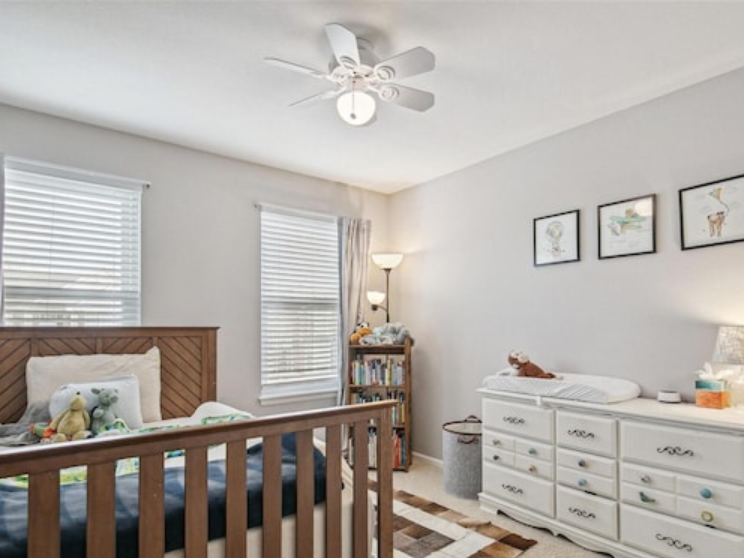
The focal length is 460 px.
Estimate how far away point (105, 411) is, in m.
2.37
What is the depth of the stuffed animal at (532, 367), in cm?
295.9
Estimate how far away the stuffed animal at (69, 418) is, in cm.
223.4
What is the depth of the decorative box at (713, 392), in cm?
230.9
